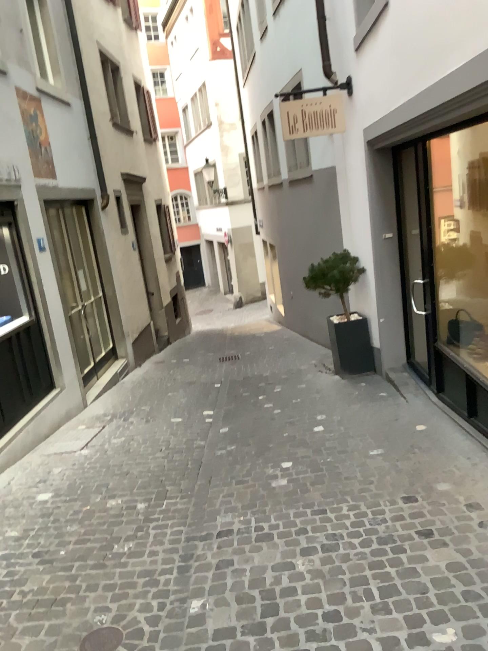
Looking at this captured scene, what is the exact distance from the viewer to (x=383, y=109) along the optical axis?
4.54 meters

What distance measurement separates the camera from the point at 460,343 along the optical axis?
15.1 feet

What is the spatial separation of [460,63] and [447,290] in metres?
2.36

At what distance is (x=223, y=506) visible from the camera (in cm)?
348

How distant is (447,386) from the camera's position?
4680 millimetres

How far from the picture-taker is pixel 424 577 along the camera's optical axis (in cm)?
244

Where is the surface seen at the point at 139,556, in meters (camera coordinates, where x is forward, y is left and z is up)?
(3.00, 0.58, -1.28)

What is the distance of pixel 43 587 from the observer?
279 centimetres

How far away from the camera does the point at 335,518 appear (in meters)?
3.08

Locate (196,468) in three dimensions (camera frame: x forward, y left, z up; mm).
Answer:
(4234, 383, -1123)

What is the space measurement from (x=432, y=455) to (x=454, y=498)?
68 cm

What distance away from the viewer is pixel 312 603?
2393 mm

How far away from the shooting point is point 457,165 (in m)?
4.58

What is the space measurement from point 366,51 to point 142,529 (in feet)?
14.2

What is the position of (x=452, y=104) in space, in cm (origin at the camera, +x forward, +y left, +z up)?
(329, -125, 132)

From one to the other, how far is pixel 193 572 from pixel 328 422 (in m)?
2.34

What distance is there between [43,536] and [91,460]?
4.38 ft

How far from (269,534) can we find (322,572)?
49cm
